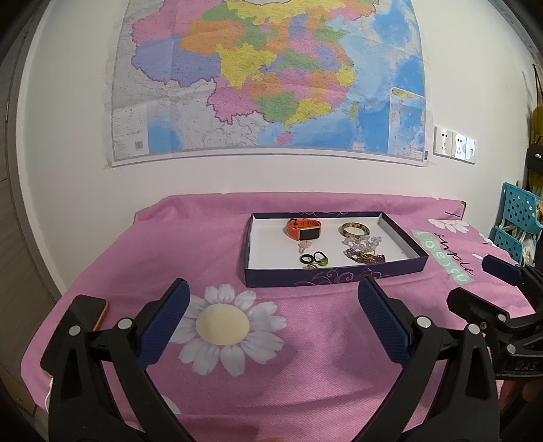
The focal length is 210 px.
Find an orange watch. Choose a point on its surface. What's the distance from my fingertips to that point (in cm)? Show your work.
Where the fingertips would meet: pixel (272, 274), depth ≈ 13.1 cm
Orange watch: pixel (304, 229), depth ≈ 37.4 cm
Ahead = object depth − fingertip depth = 37.4 − 13.1 = 24.3 cm
Right of the fingertips ≈ 5.7 cm
Down from the fingertips ≈ -1.7 cm
Straight-line distance = √(ahead² + right² + down²) = √(24.3² + 5.7² + (-1.7)²) = 25.0 cm
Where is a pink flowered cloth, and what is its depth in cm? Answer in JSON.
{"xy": [308, 372], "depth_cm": 16.1}
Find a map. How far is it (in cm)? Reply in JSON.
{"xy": [210, 77], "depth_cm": 39.8}
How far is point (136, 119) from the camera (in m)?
0.426
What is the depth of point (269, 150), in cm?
47.9
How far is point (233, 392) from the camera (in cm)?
13.8
